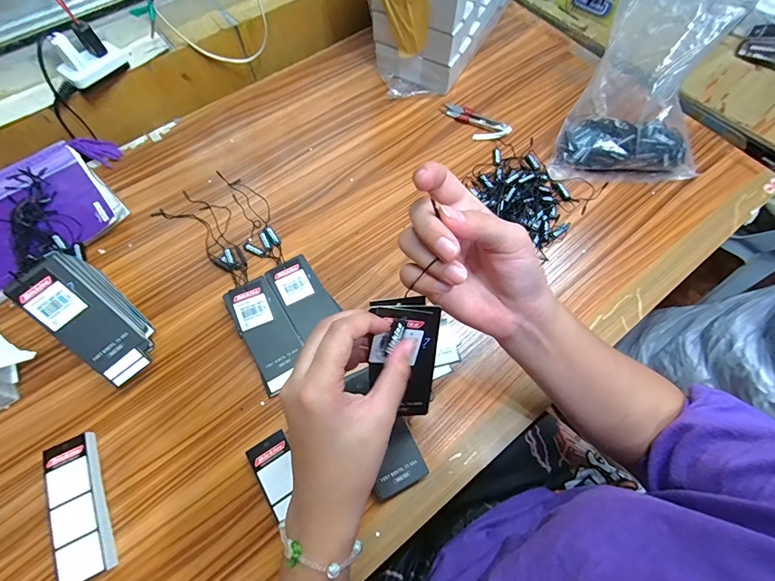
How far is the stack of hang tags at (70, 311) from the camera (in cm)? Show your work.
Edge pixels: (32, 266), (149, 364)
Real size ≈ 15.2 cm
Size in the image = √((149 − 32)² + (364 − 266)²) = 153 px
Focal length ≈ 370 px
Depth = focal length × real size ÷ size in the image = 370 × 15.2 ÷ 153 = 36.8 cm
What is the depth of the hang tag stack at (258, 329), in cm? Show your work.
Edge pixels: (231, 289), (279, 392)
Real size ≈ 12.3 cm
Size in the image = √((279 − 231)² + (392 − 289)²) = 114 px
Depth = focal length × real size ÷ size in the image = 370 × 12.3 ÷ 114 = 39.9 cm
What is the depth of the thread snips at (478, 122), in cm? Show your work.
Edge pixels: (441, 109), (507, 136)
Real size ≈ 10.3 cm
Size in the image = √((507 − 441)² + (136 − 109)²) = 71 px
Depth = focal length × real size ÷ size in the image = 370 × 10.3 ÷ 71 = 53.7 cm
